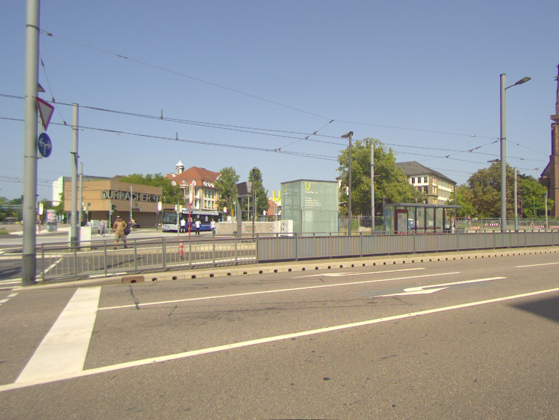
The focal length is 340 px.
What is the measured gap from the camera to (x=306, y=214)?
24.8m

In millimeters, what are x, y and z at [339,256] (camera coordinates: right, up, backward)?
(2216, -1646, -12465)

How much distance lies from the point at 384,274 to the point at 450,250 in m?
7.53

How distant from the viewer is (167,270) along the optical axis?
967cm

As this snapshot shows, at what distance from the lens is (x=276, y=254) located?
11.5m

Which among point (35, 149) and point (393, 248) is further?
point (393, 248)

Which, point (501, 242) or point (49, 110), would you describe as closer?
point (49, 110)

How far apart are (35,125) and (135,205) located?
187 feet

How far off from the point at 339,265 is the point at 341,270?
1222 millimetres

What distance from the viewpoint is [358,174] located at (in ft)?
259

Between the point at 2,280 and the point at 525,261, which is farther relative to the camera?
the point at 525,261

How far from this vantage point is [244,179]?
20.6 m

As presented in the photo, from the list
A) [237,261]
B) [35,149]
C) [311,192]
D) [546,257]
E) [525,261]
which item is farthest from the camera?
[311,192]

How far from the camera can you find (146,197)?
2563 inches

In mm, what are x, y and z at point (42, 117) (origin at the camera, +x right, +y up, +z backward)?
(-5878, 2220, -9037)

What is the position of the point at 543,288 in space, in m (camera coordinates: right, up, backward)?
(5.54, -1.57, -6.83)

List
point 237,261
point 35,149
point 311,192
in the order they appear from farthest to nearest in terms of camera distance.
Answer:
point 311,192 > point 237,261 > point 35,149

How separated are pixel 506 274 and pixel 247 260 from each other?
7.45 meters

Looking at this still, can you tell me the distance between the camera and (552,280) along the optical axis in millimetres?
7680

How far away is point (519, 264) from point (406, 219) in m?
17.3

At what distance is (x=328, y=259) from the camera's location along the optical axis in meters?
12.3

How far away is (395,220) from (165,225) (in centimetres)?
2924

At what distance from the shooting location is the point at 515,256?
13.9 meters
